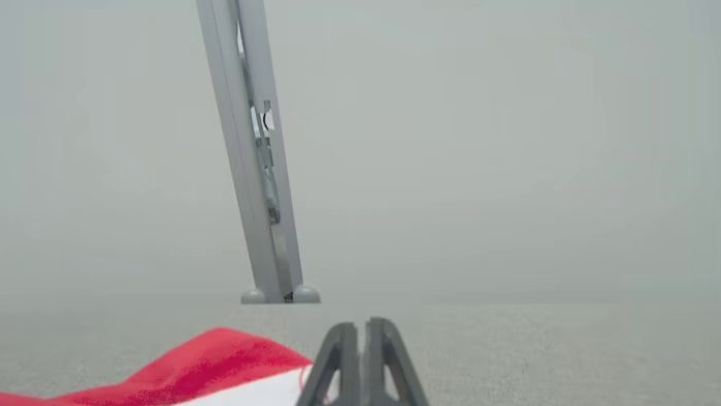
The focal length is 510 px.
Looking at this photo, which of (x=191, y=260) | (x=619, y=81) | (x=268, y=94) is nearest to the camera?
(x=619, y=81)

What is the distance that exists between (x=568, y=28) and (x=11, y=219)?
2.532ft

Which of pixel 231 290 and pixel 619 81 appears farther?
pixel 231 290

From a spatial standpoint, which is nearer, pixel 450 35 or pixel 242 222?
pixel 450 35

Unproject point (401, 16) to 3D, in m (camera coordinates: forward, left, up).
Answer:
(0.585, -0.044, 0.204)

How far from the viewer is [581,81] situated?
0.576 meters

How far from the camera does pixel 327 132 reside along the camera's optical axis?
645mm

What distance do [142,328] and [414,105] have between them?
385 mm

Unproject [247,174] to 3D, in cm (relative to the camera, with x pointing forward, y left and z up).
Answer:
(67.5, 14.9, 3.6)

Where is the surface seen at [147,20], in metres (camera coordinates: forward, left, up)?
(0.615, 0.250, 0.213)

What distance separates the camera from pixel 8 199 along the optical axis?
28.26 inches

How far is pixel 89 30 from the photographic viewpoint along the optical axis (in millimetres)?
625

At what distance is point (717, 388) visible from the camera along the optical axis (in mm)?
291

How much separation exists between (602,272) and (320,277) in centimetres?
37.0

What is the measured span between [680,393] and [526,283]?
381 millimetres

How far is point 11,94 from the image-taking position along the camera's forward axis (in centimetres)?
66.3

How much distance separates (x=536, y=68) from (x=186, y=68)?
40.5 centimetres

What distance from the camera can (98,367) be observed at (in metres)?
0.341

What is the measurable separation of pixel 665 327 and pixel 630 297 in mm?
313

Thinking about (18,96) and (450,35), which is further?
(18,96)

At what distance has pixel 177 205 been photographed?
0.696 meters

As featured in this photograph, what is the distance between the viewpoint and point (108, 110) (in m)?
0.657

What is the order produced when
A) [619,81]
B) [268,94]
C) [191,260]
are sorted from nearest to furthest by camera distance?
1. [619,81]
2. [268,94]
3. [191,260]
